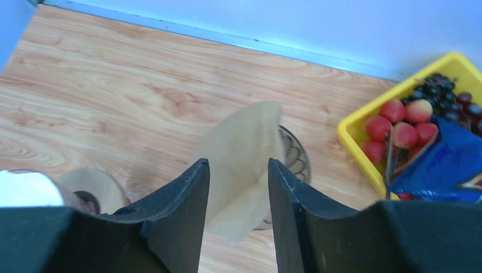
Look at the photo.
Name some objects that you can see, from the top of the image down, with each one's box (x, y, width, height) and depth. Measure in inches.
- yellow plastic basket: [338, 52, 144, 146], 17.0 in
- dark grape bunch: [402, 73, 80, 63], 15.8 in
- red strawberry: [380, 99, 26, 24], 14.9 in
- red strawberry: [405, 99, 28, 24], 14.8 in
- red strawberry: [365, 115, 27, 26], 14.9 in
- blue cloth: [389, 117, 93, 85], 12.6 in
- red strawberry: [393, 122, 25, 27], 14.2 in
- red strawberry: [415, 123, 23, 23], 14.4 in
- round metal trivet: [254, 125, 57, 105], 9.2 in
- red strawberry: [361, 140, 24, 23], 15.1 in
- red strawberry: [408, 146, 15, 14], 14.6 in
- beige paper roll: [55, 168, 75, 46], 12.1 in

